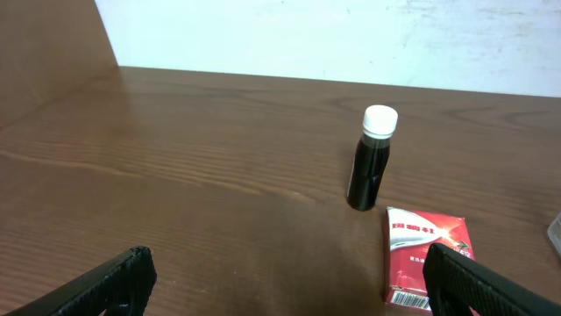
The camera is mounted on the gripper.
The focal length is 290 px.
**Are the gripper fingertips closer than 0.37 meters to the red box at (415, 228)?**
yes

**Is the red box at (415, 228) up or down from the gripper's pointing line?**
It's down.

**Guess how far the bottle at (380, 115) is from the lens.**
Around 0.253 meters.

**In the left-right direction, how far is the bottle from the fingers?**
Roughly 0.088 meters right.

